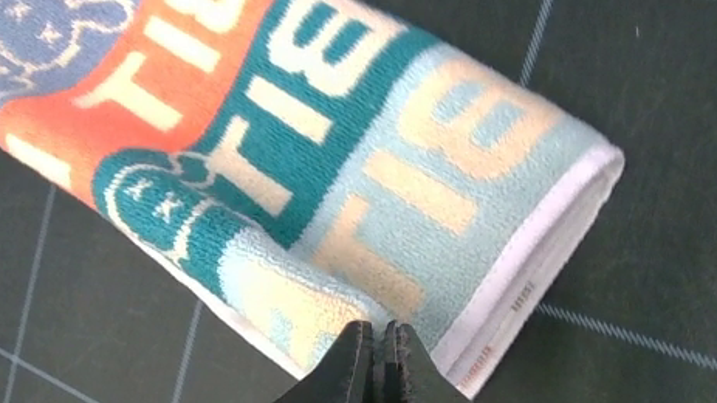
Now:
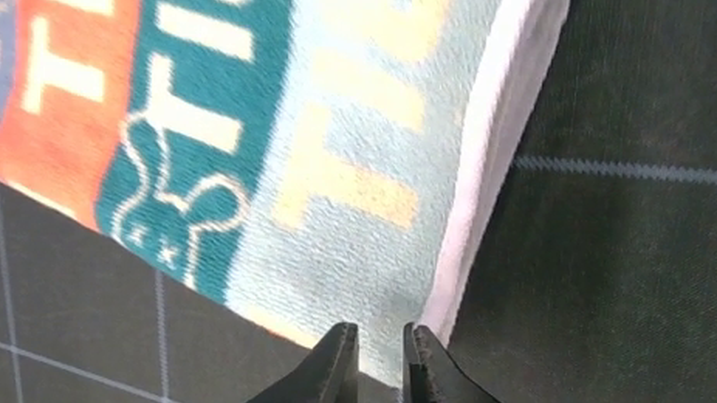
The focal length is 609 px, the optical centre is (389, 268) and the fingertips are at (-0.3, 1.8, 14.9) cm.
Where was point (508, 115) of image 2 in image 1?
[547, 254]
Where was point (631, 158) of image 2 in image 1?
[639, 330]
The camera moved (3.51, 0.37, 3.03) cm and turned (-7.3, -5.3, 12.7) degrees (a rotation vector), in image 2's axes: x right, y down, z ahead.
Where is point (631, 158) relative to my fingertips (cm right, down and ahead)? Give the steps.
Match in image 1: (639, 330)
Lens distortion: small
Without the rotation = (639, 330) rotated by (7.3, 5.3, -12.7) degrees = (707, 188)
Shift in x = 707 − 631 = 76 px
Pixels from centre = 707 − 389 = 318 px
Depth = (focal length × move right − pixels from centre × move ahead) / shift = (609 × 3.51 − 318 × 3.03) / 76 = (2137.59 − 963.54) / 76 = 1174.05 / 76 = 15.4 cm
Right of the camera = (x − centre x) × depth / focal length = (631 − 389) × 15.4 / 609 = 6.1 cm
Down from the camera = (y − centre y) × depth / focal length = (158 − 268) × 15.4 / 609 = -2.8 cm
From the fingertips = (right, down, depth) − fingertips = (6.1, -2.8, 15.4) − (-0.3, 1.8, 14.9) = (6.4, -4.6, 0.5) cm
Between the fingers? no
